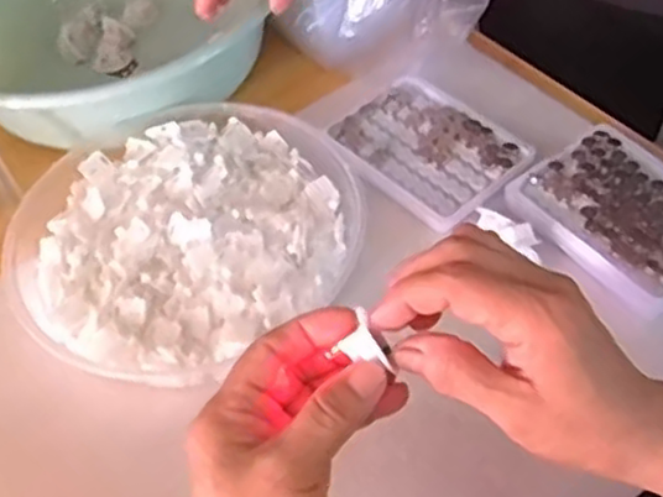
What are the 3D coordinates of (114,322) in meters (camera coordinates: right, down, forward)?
(-0.131, 0.045, 0.518)

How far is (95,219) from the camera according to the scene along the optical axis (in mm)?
577

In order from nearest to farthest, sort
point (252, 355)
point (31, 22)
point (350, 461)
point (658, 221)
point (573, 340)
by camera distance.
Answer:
point (573, 340)
point (252, 355)
point (350, 461)
point (658, 221)
point (31, 22)

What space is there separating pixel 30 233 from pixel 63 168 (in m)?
0.064

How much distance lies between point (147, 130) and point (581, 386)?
0.398m

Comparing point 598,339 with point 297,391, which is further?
point 297,391

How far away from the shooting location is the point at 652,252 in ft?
1.696

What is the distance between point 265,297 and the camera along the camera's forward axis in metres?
0.522

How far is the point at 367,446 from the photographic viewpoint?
1.532 feet

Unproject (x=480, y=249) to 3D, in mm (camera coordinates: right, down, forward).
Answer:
(62, 0, 350)

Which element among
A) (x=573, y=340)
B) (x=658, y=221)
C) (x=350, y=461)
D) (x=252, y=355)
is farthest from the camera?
(x=658, y=221)

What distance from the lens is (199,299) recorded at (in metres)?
0.525

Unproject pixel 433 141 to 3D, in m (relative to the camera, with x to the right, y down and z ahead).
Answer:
(0.074, -0.077, 0.607)

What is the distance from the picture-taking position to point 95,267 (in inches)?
21.75

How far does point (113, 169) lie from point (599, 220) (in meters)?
0.336

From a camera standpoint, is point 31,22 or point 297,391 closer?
point 297,391

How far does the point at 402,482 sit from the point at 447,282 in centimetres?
16.9

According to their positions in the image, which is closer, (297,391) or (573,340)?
(573,340)

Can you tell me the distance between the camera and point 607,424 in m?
0.334

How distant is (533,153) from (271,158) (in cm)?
18.6

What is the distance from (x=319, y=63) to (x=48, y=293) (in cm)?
30.3

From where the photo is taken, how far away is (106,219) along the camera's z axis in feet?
1.877

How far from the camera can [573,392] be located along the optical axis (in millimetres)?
329
